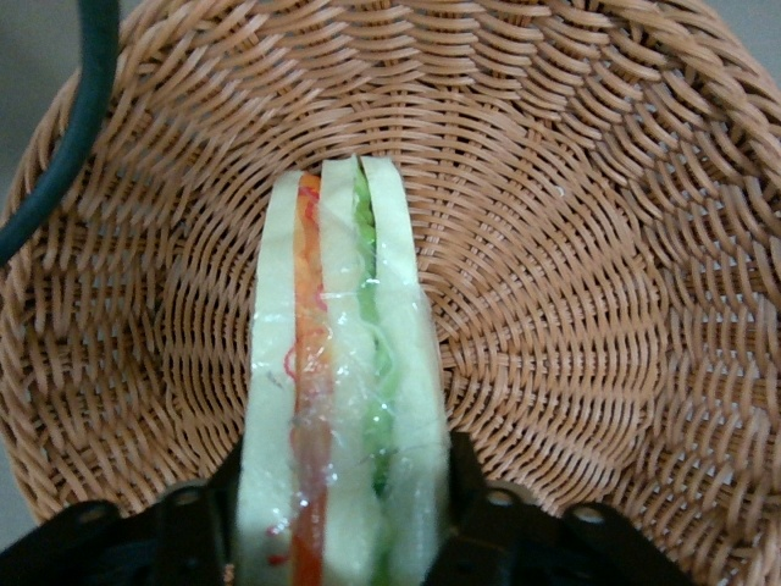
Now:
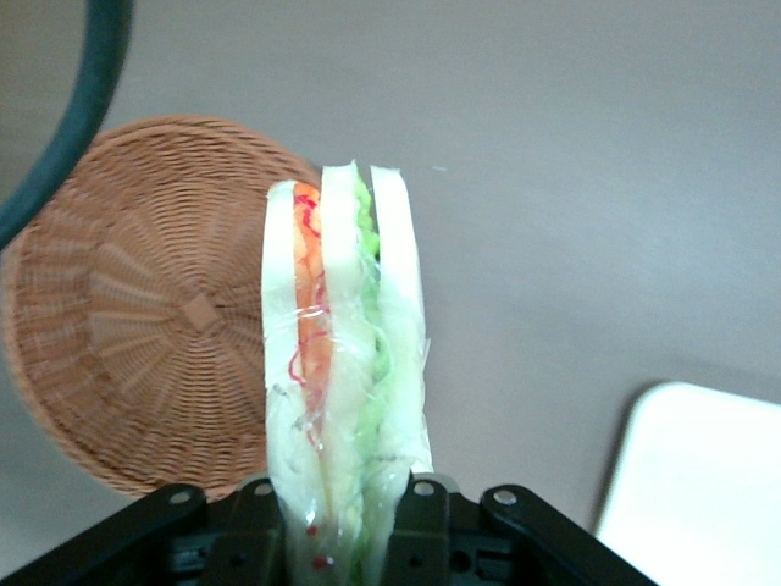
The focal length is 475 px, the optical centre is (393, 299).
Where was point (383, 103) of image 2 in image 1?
out of view
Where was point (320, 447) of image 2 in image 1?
moved
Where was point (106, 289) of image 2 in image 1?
[228, 240]
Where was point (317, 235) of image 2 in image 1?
moved
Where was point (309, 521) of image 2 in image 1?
moved
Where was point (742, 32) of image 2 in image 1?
out of view
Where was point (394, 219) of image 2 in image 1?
moved
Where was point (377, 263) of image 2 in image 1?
moved
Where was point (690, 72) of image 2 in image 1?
out of view
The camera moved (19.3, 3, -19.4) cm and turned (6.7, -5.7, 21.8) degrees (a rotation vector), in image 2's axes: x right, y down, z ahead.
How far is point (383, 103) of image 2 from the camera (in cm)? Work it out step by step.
Match in image 1: out of view, so can't triangulate
Estimated depth ≈ 37.3 cm
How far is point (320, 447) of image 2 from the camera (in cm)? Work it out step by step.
Match in image 1: it moved, so can't triangulate
Estimated depth ≈ 12.3 cm
